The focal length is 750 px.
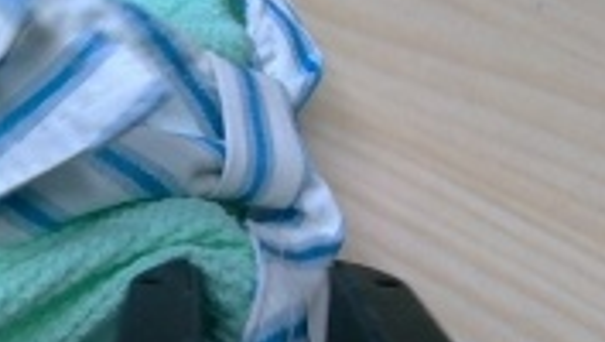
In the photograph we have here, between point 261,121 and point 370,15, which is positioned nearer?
point 261,121

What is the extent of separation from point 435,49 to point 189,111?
11.1cm

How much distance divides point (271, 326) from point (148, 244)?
0.02 meters

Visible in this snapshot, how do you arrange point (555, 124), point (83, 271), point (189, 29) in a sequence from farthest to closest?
point (555, 124)
point (189, 29)
point (83, 271)

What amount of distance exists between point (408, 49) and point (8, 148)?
4.96 inches

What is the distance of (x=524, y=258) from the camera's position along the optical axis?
6.39 inches

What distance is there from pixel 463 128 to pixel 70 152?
0.372ft

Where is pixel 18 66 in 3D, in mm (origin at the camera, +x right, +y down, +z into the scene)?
(-37, -14, 94)

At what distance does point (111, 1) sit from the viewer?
0.10m

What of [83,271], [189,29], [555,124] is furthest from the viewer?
[555,124]

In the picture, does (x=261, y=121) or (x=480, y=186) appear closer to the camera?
(x=261, y=121)

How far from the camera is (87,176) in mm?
94

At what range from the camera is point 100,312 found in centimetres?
9.9

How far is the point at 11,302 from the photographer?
0.10 meters

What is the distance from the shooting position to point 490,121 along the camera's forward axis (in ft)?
0.61

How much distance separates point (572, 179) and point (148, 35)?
113mm

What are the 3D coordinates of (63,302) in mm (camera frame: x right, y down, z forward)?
(-34, 18, 101)

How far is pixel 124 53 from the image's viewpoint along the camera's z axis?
0.10m

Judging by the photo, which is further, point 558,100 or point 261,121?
point 558,100

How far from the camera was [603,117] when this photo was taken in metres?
0.19

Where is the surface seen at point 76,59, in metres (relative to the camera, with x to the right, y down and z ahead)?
(-0.029, -0.014, 0.095)

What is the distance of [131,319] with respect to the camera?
8.1 centimetres
